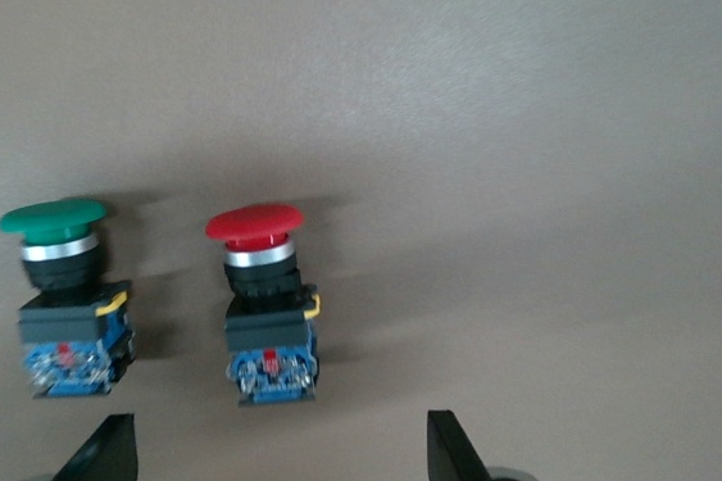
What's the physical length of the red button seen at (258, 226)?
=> 0.038 m
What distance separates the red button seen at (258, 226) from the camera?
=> 0.194 m
